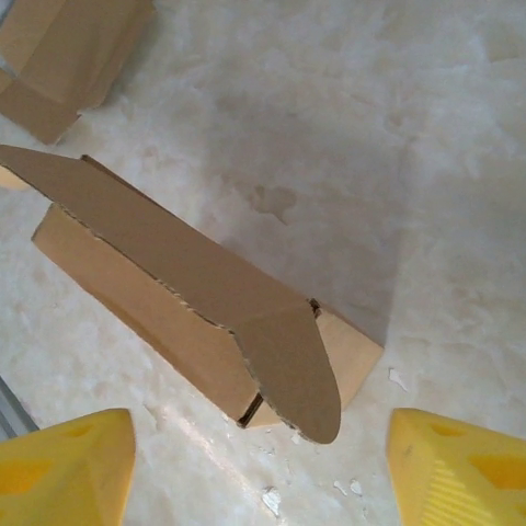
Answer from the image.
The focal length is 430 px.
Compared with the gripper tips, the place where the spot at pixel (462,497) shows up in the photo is lower.
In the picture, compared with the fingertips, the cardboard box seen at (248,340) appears higher.
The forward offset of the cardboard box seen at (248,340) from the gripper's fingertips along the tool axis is 2.3 cm.
